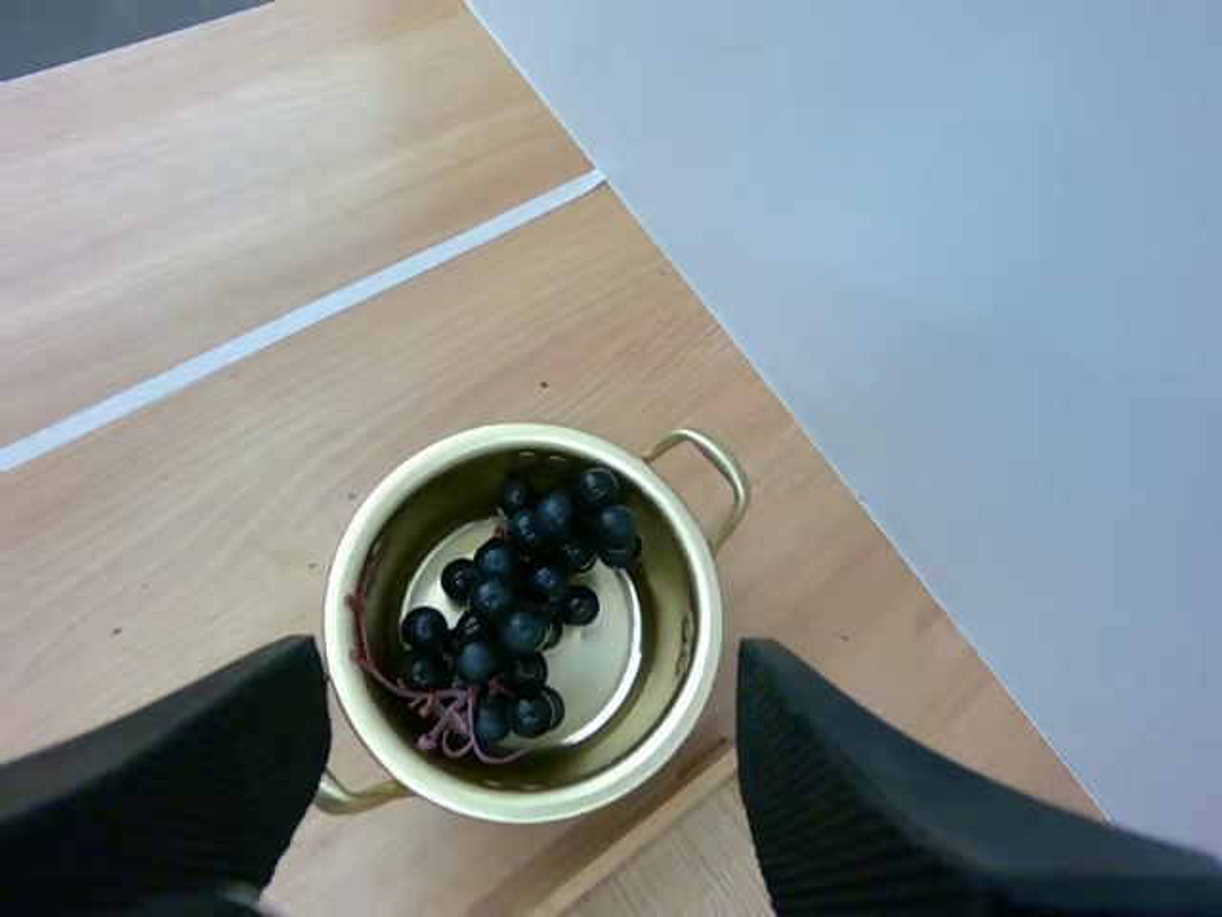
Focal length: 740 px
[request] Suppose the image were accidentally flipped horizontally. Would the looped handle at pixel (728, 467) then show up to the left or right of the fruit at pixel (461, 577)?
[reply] left
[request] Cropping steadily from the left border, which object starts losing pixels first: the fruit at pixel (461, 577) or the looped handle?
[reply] the fruit
